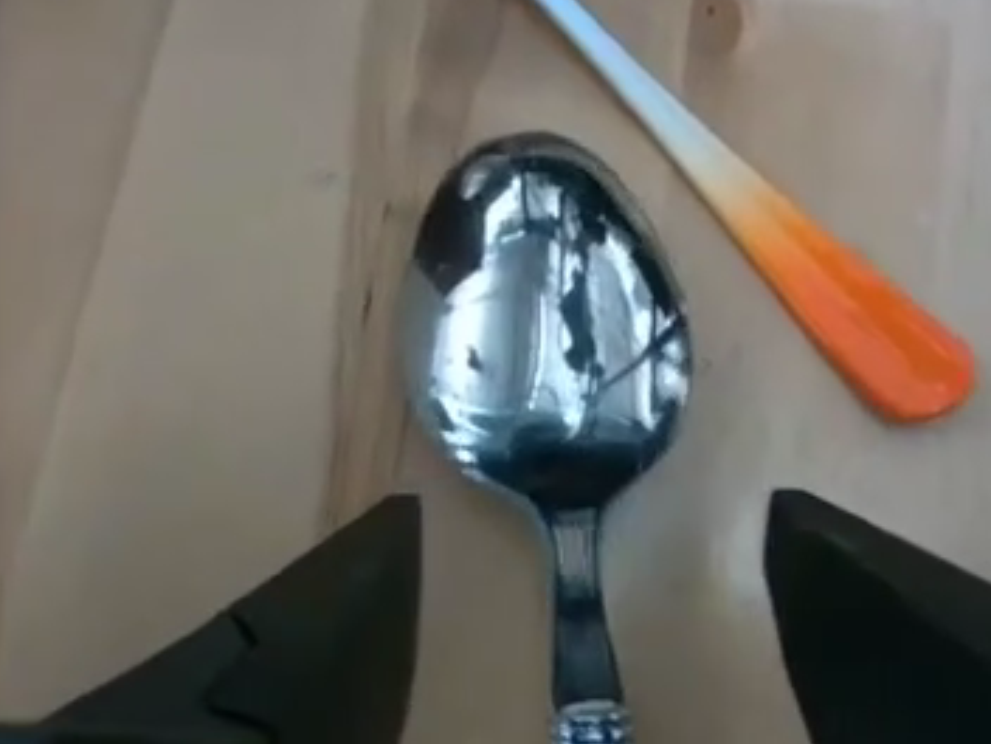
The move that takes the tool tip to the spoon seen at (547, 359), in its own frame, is 0.6 cm left, 2.1 cm up and 0.2 cm forward.
